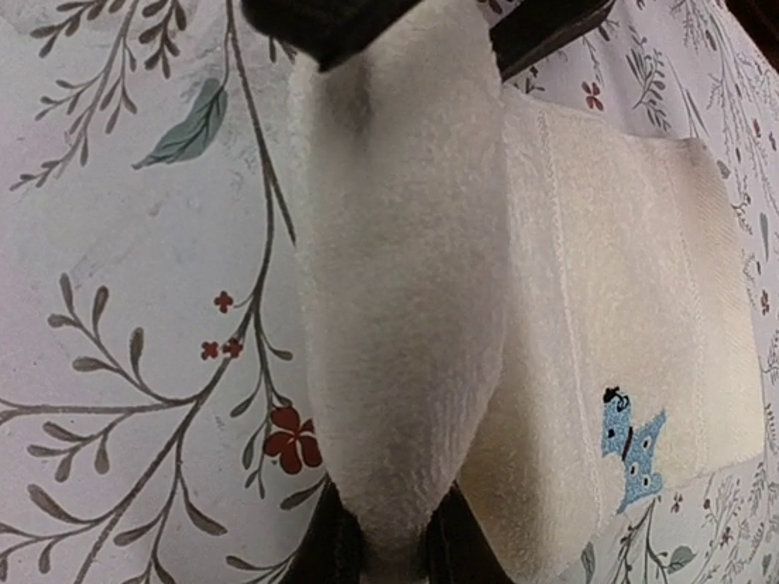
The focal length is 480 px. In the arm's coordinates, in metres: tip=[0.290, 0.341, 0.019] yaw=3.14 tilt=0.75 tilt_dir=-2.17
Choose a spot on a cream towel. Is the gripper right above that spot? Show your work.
Cream towel: pixel (541, 256)
Going straight down, the gripper lands at: (393, 487)
Error right in the image ≈ 0.054 m
Error up in the image ≈ 0.052 m
Image right, in the arm's axes = (cos(yaw), sin(yaw)) = (cos(3.14), sin(3.14)) = (-1.000, 0.002)
Image up, in the arm's axes = (-sin(yaw), cos(yaw)) = (-0.002, -1.000)
Move = error right × image right + error up × image up = 0.054 × (-1.000, 0.002) + 0.052 × (-0.002, -1.000) = (-0.054, -0.052) m
Target = tip + move = (0.290, 0.341) + (-0.054, -0.052) = (0.236, 0.289) m
Distance to move = √((-0.054)² + (-0.052)²) = 0.075 m
Lined up (within 0.02 m)? 0.075 ≥ 0.02, so no
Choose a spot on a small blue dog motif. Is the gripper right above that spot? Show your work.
Small blue dog motif: pixel (634, 446)
Going straight down, the gripper lands at: (393, 487)
Error right in the image ≈ 0.088 m
Error up in the image ≈ -0.010 m (measured parallel to the ground, though from here the point appears above the landing spot)
Image right, in the arm's axes = (cos(yaw), sin(yaw)) = (cos(3.14), sin(3.14)) = (-1.000, 0.002)
Image up, in the arm's axes = (-sin(yaw), cos(yaw)) = (-0.002, -1.000)
Move = error right × image right + error up × image up = 0.088 × (-1.000, 0.002) + (-0.010) × (-0.002, -1.000) = (-0.088, 0.010) m
Target = tip + move = (0.290, 0.341) + (-0.088, 0.010) = (0.202, 0.351) m
Distance to move = √((-0.088)² + 0.010²) = 0.089 m
Lined up (within 0.02 m)? 0.089 ≥ 0.02, so no
